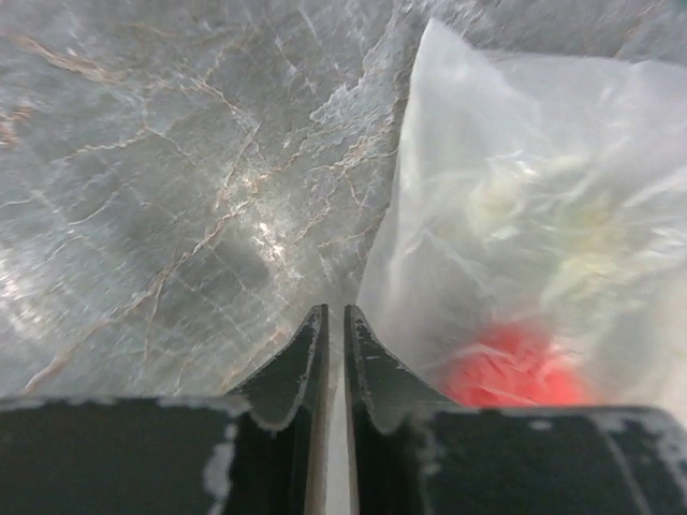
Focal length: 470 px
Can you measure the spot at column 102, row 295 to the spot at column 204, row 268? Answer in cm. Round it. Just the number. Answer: 4
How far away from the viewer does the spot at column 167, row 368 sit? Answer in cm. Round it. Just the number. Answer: 17
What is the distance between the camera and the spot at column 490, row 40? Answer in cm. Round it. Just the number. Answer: 21
